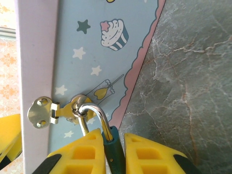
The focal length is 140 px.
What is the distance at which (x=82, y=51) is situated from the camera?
0.08 metres

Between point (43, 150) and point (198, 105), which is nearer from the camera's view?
point (198, 105)

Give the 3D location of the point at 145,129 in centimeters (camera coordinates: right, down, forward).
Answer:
(2.0, 3.1, 10.0)

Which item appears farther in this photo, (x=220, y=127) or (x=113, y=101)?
(x=113, y=101)

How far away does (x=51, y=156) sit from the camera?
0.207 feet

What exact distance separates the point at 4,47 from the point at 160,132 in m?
0.77

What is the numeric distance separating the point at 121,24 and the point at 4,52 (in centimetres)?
73.5

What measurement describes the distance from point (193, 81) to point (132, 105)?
0.175ft

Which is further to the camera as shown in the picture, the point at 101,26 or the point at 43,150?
the point at 43,150

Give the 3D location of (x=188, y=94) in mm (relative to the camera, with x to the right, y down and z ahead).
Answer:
(37, 4, 73)

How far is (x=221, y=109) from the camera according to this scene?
6.0cm

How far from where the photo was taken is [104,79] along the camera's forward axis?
10.0cm

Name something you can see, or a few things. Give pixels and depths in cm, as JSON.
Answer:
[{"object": "tin", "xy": [72, 54], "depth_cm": 8.2}, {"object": "hasp", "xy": [44, 113], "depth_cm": 9.1}]

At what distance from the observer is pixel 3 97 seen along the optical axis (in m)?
0.59

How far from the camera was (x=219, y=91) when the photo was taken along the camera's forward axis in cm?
6.0

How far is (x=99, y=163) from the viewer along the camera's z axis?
0.06 m

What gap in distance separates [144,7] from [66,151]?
0.09m

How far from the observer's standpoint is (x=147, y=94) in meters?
0.10
